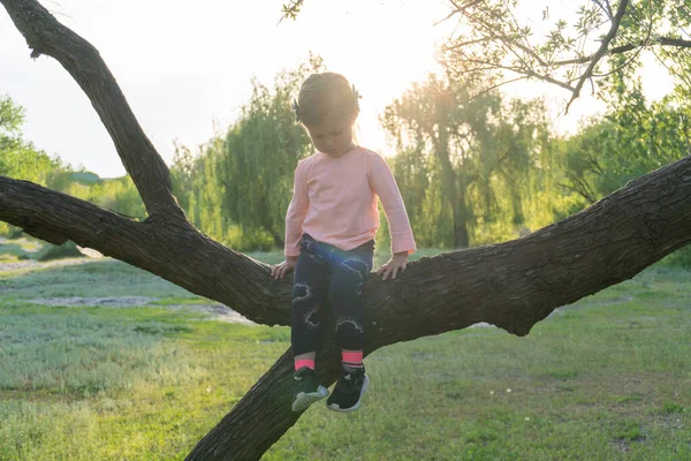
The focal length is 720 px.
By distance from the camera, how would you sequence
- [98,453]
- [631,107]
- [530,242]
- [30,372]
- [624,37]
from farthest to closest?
1. [631,107]
2. [30,372]
3. [624,37]
4. [98,453]
5. [530,242]

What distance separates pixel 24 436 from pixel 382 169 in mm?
5423

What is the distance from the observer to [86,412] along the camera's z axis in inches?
314

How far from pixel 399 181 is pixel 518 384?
20.0 metres

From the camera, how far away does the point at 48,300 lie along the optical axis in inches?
762

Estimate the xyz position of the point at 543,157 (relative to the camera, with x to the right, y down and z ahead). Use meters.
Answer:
(8.06, -2.98, 29.31)

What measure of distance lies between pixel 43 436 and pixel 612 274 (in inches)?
234

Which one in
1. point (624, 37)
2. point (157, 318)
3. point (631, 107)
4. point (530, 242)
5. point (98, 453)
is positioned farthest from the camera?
point (157, 318)

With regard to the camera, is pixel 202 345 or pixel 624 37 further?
pixel 202 345

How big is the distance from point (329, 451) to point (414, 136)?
23898mm

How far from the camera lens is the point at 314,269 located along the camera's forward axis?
328 cm

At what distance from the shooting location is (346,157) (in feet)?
11.2

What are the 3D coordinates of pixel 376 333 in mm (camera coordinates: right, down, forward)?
(143, 484, 3375)

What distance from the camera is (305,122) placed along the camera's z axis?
3205 millimetres

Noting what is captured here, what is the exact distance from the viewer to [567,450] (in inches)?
260

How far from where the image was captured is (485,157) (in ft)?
94.5

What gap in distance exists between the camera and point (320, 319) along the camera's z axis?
328 centimetres

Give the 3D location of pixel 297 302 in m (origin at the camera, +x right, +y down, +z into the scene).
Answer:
(-0.22, 0.33, 3.25)

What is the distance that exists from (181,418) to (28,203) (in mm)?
5047

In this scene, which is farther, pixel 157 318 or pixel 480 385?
pixel 157 318

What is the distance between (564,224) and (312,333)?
1.27m

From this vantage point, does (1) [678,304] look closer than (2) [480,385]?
No

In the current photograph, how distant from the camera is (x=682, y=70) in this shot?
12.2m
